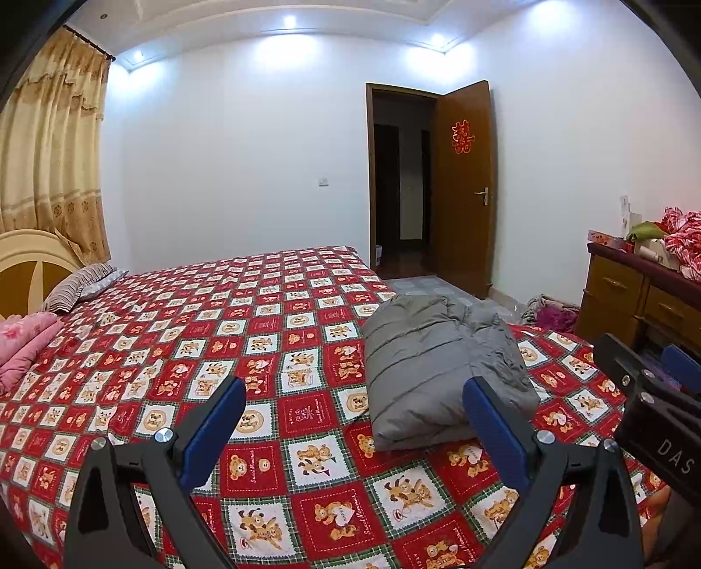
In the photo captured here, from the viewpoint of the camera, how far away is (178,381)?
445 mm

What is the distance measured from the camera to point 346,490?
26.3cm

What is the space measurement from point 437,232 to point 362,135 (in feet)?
4.303

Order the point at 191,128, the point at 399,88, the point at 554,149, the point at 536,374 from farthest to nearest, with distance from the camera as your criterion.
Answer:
1. the point at 399,88
2. the point at 191,128
3. the point at 554,149
4. the point at 536,374

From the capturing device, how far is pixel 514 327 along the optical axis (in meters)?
0.567

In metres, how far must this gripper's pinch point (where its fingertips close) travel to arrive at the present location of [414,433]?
0.211

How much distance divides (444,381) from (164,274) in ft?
5.138

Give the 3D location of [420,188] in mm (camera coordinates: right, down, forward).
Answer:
(1013, -1718, 3770)

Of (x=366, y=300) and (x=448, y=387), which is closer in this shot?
(x=448, y=387)

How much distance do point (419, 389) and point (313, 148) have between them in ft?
7.587

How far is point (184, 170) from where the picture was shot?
5.824ft

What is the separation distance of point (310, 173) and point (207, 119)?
1.094m

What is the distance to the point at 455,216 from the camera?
8.001ft

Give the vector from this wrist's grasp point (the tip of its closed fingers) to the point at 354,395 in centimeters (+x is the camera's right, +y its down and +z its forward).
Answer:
(0.2, 12.0, 29.9)

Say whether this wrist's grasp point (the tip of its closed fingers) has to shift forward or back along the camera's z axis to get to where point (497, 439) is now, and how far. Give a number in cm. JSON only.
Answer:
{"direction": "back", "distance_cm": 5.4}

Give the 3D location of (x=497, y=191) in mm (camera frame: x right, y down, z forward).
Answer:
(1218, -925, 1915)

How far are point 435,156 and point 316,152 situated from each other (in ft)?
4.161

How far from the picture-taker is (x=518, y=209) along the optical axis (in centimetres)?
174.8

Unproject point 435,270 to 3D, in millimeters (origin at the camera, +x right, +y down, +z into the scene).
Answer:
(935, -352, 2991)

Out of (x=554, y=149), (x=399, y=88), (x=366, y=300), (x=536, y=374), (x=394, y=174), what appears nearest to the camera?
(x=536, y=374)

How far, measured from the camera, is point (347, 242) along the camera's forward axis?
2.478 m

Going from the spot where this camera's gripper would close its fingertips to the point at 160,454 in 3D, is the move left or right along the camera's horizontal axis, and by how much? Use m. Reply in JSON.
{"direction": "left", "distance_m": 0.057}

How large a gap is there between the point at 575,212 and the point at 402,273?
6.587 ft

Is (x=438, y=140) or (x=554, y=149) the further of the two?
(x=438, y=140)

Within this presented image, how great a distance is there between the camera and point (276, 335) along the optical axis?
61.6 cm

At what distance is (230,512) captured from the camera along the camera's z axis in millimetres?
219

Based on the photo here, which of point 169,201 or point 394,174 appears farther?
point 394,174
